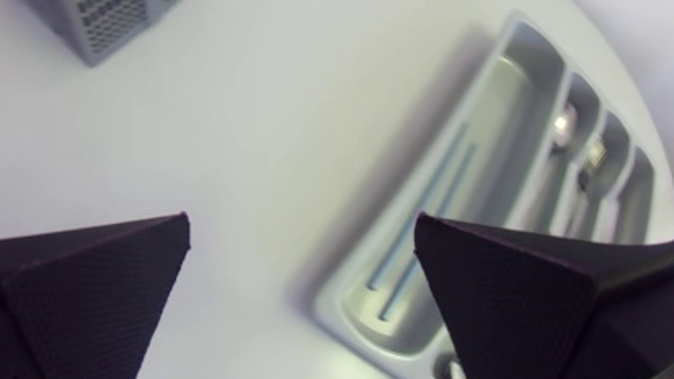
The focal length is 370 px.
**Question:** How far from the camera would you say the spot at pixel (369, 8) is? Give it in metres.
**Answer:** 0.346 metres

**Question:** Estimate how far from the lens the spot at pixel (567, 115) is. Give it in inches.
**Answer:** 13.7 inches

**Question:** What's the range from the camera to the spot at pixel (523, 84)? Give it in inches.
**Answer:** 14.8 inches

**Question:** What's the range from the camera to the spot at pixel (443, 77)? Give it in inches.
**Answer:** 13.6 inches

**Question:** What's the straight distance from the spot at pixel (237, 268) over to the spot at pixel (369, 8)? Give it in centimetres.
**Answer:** 27.9 centimetres

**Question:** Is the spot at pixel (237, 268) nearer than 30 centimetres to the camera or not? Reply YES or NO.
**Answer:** YES

